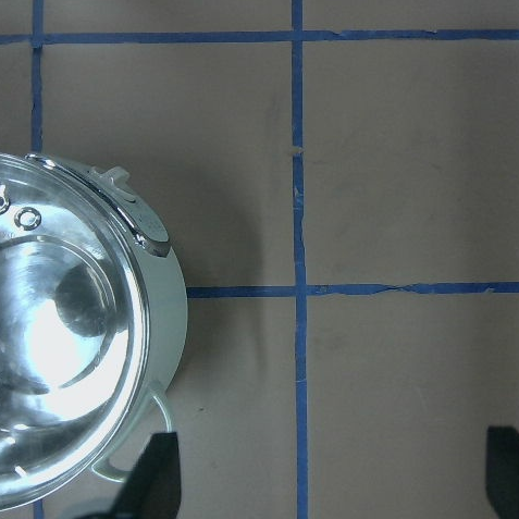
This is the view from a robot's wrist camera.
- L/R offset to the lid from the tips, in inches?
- left by 7.7 inches
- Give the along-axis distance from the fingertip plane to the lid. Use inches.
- ~9.4 inches
